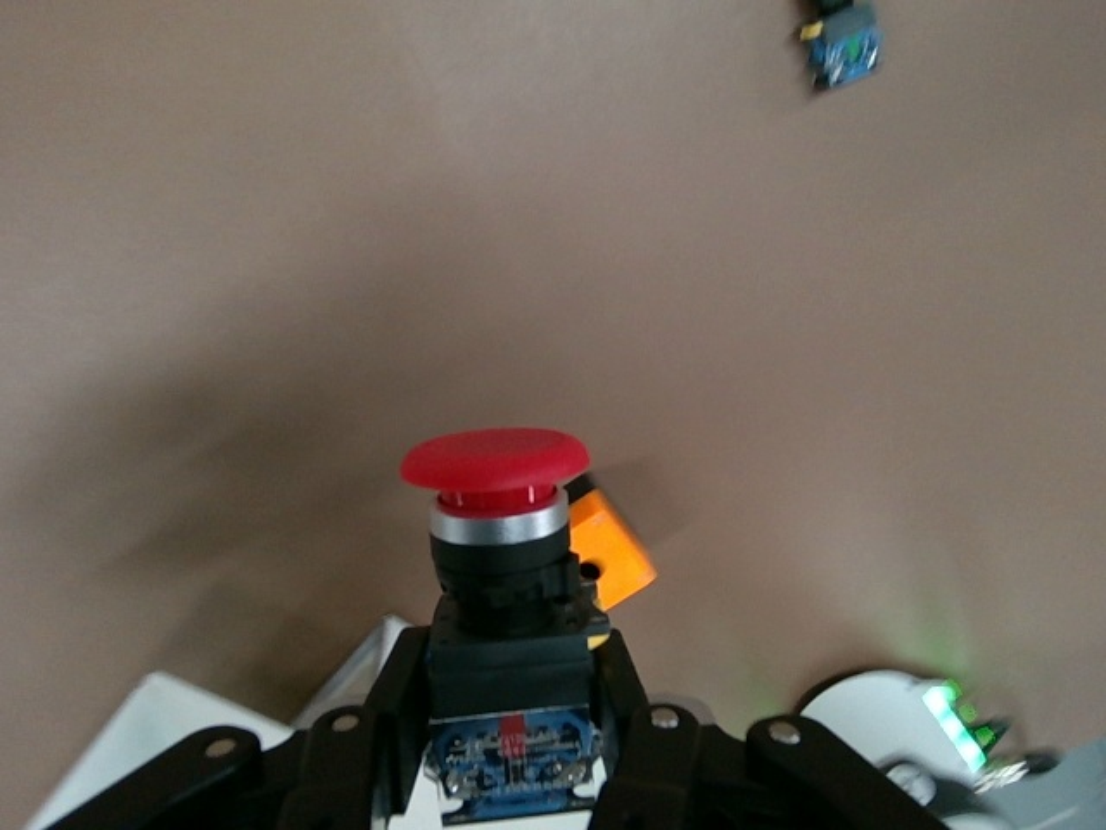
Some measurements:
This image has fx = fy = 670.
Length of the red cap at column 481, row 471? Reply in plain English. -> In the real world, the longest dimension of the red cap at column 481, row 471 is about 3.7 cm.
